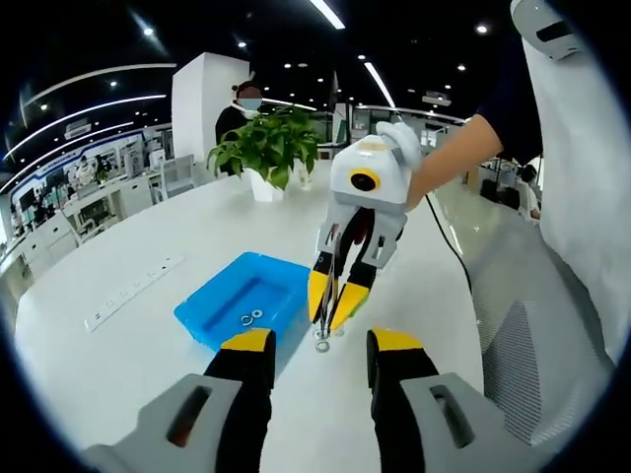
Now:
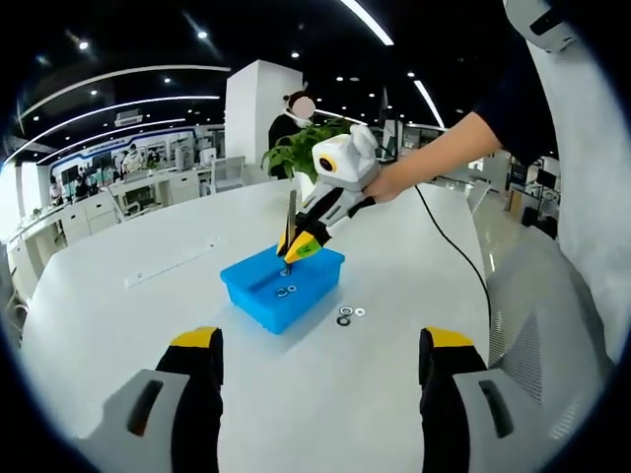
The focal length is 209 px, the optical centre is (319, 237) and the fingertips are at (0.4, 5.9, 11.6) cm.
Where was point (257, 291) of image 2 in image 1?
[216, 324]
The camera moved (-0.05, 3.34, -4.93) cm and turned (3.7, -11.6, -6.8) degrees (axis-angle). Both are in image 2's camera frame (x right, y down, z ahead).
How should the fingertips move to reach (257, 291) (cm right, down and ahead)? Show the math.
Same point in image 1: (216, 324)
Lens distortion: too large to triangulate
Estimated depth ~ 32.2 cm
Right of the camera ~ -10.1 cm
Down from the camera ~ 8.8 cm
From the fingertips = (right, down, depth) - fingertips = (-10.1, 8.8, 32.2) - (0.4, 5.9, 11.6) = (-10.5, 2.9, 20.6) cm
Would the fingertips close on that exact spot? no
